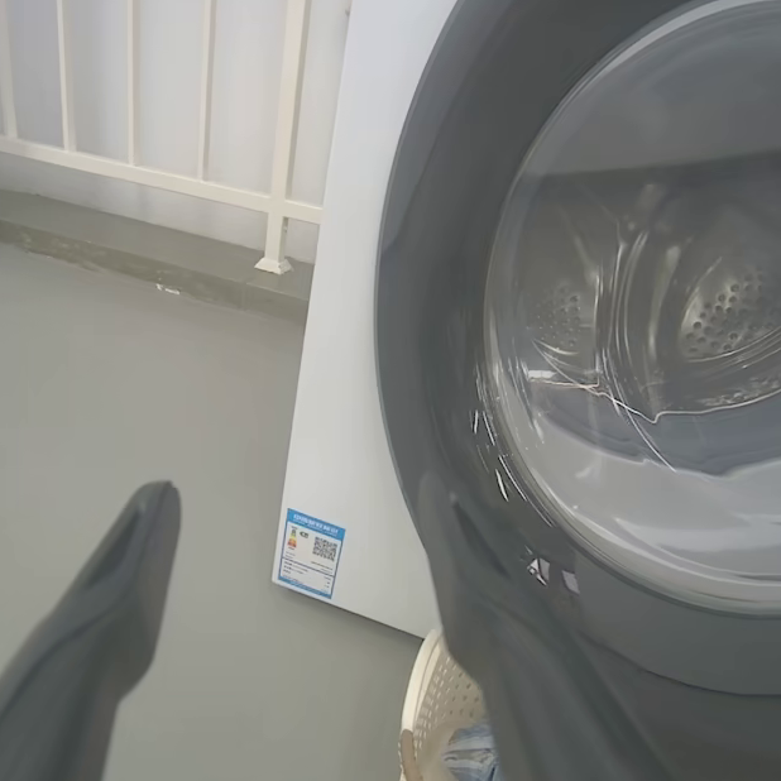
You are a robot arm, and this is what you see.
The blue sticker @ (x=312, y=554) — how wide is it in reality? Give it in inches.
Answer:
2.7 inches
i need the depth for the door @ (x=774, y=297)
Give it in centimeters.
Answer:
44.7 centimeters
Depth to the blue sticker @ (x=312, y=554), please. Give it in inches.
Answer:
26.1 inches
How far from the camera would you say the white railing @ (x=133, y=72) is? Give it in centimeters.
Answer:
120.9 centimeters
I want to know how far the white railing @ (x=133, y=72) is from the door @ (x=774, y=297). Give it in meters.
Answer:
1.161 meters
